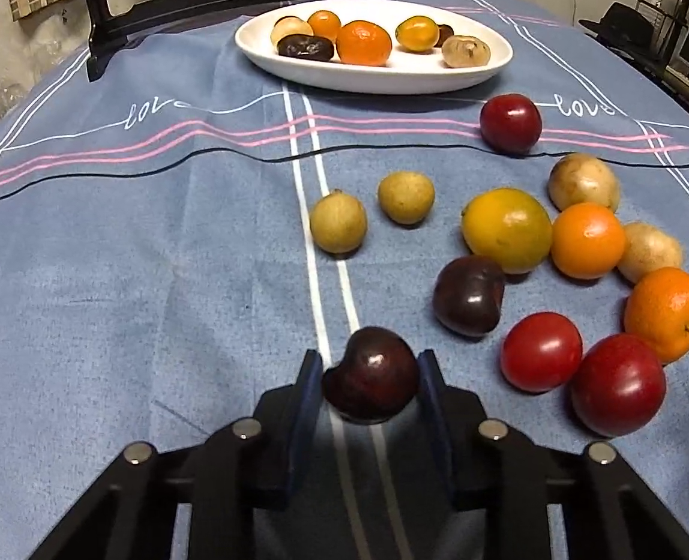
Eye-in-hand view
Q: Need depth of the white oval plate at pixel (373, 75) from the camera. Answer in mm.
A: 213 millimeters
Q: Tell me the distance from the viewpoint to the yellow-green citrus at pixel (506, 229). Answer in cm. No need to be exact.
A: 14 centimeters
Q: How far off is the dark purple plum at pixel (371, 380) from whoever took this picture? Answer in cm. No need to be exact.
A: 11 centimeters
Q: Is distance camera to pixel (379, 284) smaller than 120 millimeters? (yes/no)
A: no
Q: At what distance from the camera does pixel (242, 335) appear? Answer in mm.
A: 140 millimeters
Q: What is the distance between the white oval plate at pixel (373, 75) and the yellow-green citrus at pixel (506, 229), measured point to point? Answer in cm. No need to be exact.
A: 14 centimeters
